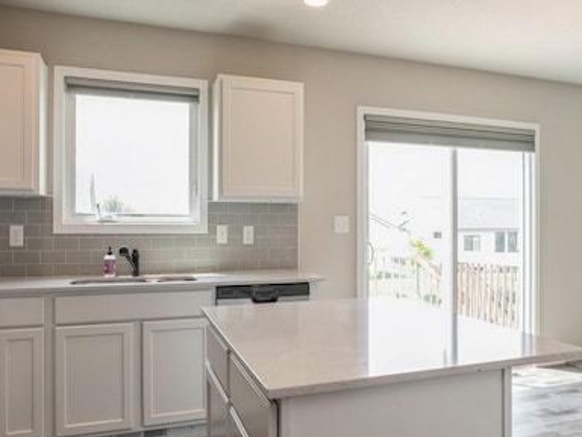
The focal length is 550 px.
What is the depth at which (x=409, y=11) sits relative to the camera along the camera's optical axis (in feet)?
10.5

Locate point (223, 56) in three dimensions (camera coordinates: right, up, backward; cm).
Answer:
(-44, 108, -377)

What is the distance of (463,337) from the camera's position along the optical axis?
1618mm

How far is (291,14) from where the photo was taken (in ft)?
10.9

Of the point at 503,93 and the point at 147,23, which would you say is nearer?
the point at 147,23

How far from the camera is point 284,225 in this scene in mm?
3854

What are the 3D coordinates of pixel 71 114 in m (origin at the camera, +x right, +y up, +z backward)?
(-1.31, 0.64, -3.56)

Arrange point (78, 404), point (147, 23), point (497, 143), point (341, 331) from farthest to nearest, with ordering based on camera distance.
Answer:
point (497, 143) → point (147, 23) → point (78, 404) → point (341, 331)

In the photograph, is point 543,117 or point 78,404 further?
point 543,117

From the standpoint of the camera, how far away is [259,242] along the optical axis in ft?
12.5

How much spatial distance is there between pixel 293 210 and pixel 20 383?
1.86 metres

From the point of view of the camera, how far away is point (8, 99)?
10.2 ft

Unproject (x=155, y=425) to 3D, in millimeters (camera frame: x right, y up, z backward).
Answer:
(-721, -1124, -3122)

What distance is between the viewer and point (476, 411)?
1.38m

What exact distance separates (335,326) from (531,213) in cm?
332

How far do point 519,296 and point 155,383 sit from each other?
3.07 metres

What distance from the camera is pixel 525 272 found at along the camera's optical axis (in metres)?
4.52

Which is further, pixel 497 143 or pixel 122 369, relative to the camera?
pixel 497 143

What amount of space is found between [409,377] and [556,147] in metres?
4.05

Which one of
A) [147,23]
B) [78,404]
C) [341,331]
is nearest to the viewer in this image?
[341,331]

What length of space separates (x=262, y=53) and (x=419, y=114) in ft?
4.16

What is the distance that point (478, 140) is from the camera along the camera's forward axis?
170 inches

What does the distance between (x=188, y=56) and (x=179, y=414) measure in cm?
221
